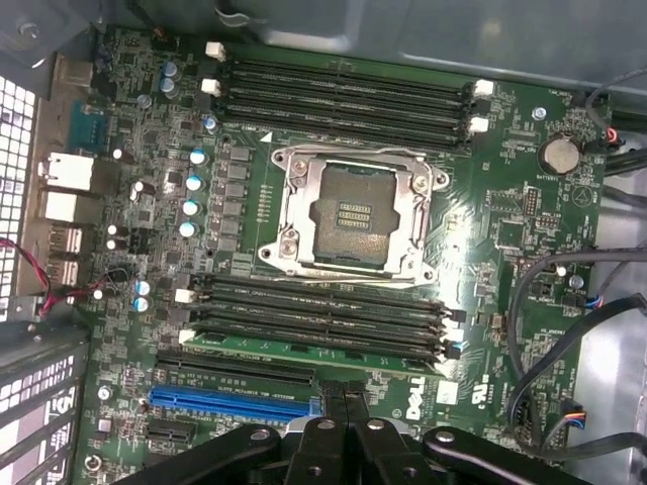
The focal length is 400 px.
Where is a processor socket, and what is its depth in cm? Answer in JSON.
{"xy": [354, 219], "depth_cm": 22.8}
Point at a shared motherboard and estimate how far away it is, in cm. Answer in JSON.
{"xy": [321, 217], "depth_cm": 22.7}
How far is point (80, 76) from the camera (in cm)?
20.5
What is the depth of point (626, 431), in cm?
24.2
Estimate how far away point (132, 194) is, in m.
0.23
